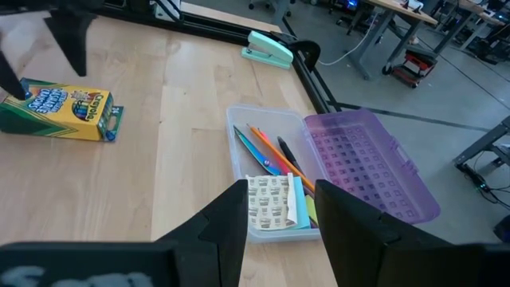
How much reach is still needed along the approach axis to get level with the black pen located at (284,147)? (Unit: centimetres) The black pen located at (284,147): 28.1 centimetres.
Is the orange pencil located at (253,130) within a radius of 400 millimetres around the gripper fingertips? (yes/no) yes
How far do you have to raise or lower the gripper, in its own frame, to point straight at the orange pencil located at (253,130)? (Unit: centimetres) It's 6.7 centimetres down.
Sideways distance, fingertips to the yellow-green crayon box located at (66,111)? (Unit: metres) 0.236 metres left, approximately.
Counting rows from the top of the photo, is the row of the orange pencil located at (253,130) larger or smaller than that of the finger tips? The row number is smaller for the orange pencil located at (253,130).
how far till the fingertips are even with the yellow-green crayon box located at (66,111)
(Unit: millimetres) Still 202 millimetres.
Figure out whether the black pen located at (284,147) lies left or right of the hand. Going by the photo, right.
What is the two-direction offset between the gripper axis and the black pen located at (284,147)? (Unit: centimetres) You'd move 3.2 centimetres right and 9.0 centimetres down.
